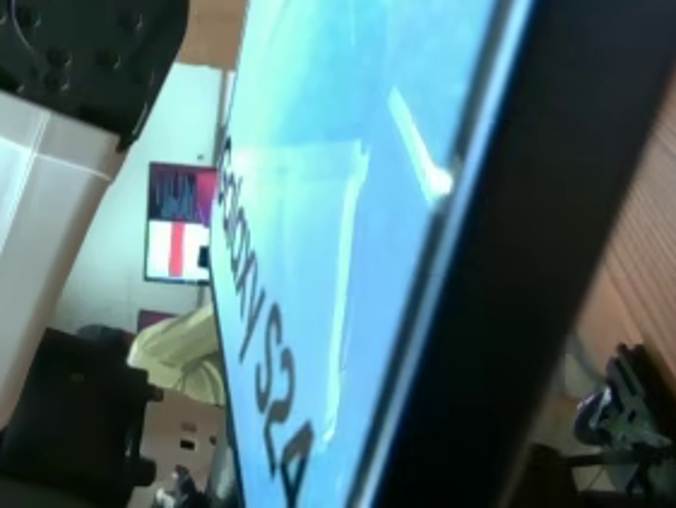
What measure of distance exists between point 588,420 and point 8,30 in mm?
517

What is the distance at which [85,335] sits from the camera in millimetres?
403

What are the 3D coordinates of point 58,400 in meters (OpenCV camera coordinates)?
(-0.135, 0.071, 0.365)

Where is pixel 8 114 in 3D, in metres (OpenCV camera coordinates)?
(-0.103, -0.044, 0.234)

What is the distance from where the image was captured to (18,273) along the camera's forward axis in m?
0.275

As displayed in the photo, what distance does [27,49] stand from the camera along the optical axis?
21.8cm

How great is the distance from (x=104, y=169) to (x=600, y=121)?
23.3 cm

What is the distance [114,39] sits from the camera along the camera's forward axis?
219mm

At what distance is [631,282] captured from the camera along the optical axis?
1.997ft

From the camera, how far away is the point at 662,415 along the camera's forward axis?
1.776ft

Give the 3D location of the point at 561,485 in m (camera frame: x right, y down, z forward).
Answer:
(0.124, 0.130, 0.457)

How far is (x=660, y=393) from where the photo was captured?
0.557 meters

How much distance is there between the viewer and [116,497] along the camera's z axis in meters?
0.352

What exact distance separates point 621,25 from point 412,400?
2.1 centimetres

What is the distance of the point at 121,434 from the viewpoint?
0.370m

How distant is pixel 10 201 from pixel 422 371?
24.5 centimetres

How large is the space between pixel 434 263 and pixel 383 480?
0.013 metres
